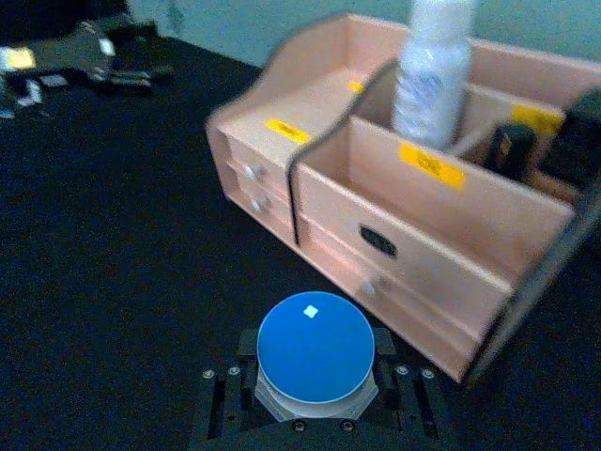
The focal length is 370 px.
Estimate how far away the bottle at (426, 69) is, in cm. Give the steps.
True span ~ 4.3 cm
Edges: (400, 65), (468, 76)
Span in the image = sqrt((468 - 400)**2 + (76 - 65)**2) = 69 px
Depth = focal length * true span / span in the image = 370 * 4.3 / 69 = 23.1 cm
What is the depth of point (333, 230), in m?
0.276
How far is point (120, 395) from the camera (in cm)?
24.9
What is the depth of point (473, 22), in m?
0.370
